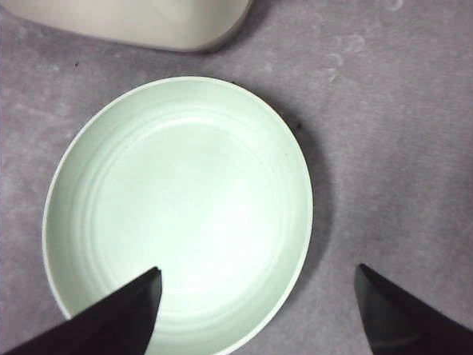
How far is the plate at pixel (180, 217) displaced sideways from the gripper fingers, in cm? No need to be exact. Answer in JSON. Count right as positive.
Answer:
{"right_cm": -6}
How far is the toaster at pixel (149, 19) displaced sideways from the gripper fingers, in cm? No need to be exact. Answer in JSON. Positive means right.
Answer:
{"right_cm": -8}
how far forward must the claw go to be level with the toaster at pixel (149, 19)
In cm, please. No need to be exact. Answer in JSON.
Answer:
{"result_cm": 17}
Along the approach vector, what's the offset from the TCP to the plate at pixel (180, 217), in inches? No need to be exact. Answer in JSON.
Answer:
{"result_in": 6}
